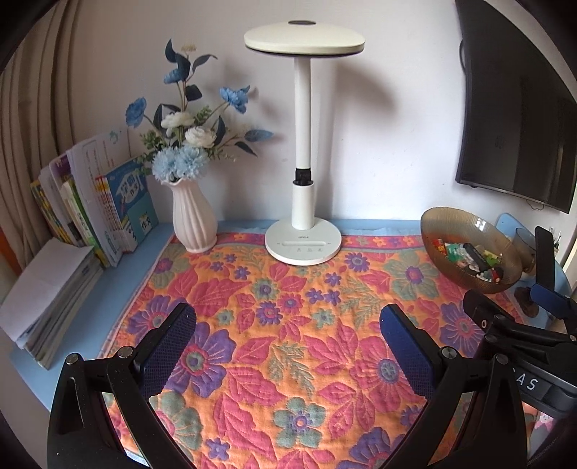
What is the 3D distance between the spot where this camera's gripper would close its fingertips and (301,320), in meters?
0.189

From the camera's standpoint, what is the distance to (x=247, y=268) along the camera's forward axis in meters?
0.394

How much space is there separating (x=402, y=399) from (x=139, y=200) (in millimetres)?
661

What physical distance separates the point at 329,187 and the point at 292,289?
273 mm

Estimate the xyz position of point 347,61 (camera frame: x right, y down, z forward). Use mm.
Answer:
(129, -373, 337)

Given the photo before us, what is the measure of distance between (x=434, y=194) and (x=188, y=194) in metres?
0.596

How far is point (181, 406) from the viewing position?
186 mm

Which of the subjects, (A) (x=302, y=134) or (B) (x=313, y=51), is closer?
(B) (x=313, y=51)

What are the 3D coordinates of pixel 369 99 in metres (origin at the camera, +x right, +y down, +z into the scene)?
(0.181, -0.306, 0.381)

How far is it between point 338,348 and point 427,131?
0.505 m

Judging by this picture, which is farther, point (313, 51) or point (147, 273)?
point (147, 273)

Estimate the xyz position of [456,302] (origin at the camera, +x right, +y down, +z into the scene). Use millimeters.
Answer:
(298, 108, 292)

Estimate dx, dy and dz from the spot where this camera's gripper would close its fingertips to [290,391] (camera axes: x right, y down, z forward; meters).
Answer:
(0.006, 0.139, 0.084)

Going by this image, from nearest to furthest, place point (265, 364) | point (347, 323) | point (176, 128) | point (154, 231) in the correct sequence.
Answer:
point (265, 364), point (347, 323), point (176, 128), point (154, 231)

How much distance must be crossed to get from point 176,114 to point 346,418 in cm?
50.1

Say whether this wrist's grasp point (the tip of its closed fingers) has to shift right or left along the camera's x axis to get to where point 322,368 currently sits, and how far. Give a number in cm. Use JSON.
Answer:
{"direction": "right", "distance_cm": 4.5}

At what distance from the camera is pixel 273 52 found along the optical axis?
17.4 cm

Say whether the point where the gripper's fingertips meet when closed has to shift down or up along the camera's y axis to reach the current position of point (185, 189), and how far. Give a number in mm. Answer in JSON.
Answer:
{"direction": "up", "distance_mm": 128}

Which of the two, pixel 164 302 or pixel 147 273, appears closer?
pixel 164 302

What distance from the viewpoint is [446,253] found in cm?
35.8

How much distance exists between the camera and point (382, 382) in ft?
0.693

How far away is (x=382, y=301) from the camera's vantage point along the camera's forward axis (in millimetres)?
320

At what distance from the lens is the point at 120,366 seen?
5.3 centimetres

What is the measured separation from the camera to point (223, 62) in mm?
342

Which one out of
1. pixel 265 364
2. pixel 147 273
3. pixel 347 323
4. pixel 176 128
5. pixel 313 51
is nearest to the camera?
pixel 313 51

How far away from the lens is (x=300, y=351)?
0.858 feet

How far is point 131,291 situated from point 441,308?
0.562m
